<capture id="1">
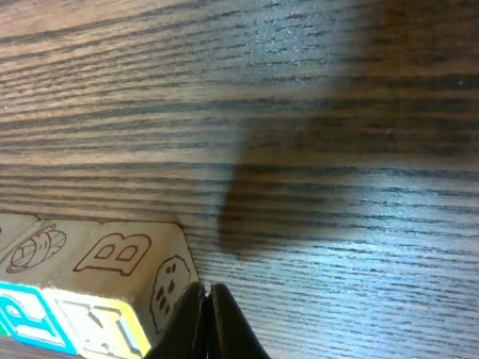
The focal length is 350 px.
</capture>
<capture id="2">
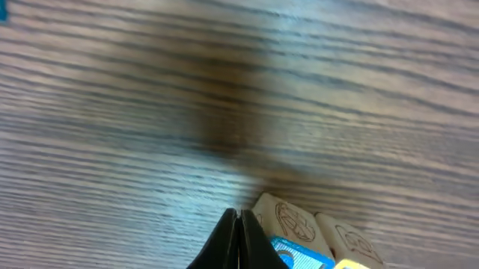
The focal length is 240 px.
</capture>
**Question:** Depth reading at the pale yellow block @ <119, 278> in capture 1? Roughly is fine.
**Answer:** 3 in

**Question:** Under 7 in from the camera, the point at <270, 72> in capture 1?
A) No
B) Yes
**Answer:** B)

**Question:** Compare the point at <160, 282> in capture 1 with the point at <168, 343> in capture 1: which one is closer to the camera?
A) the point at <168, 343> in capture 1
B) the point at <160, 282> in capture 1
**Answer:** A)

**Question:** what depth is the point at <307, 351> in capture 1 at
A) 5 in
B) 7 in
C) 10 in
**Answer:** A)

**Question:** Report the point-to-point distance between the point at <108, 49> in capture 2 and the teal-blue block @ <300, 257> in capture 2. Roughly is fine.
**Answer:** 4 in

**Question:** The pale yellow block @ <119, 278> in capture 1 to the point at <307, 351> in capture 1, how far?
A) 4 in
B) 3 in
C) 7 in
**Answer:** B)

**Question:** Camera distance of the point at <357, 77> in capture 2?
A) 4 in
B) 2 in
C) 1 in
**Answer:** A)

